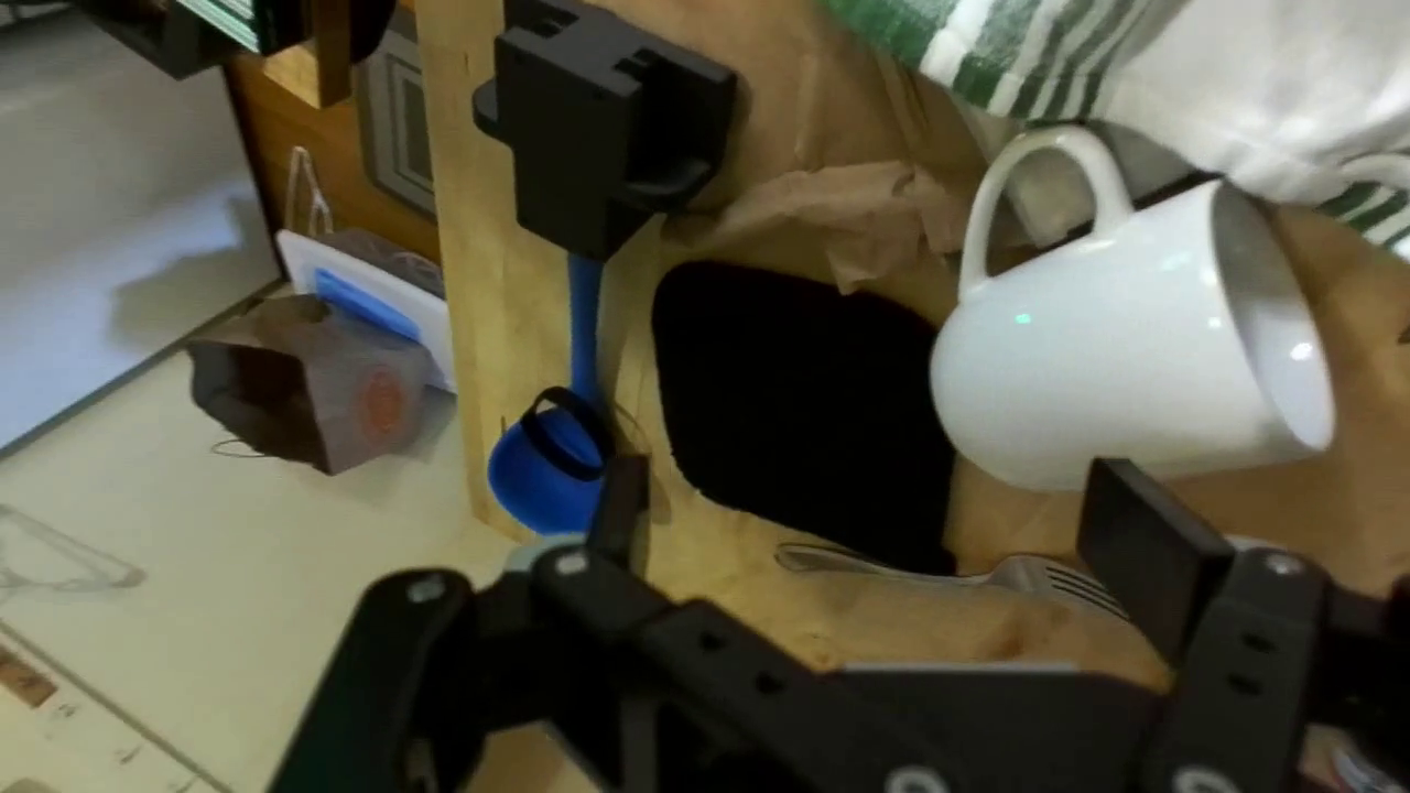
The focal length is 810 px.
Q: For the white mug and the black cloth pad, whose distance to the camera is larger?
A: the black cloth pad
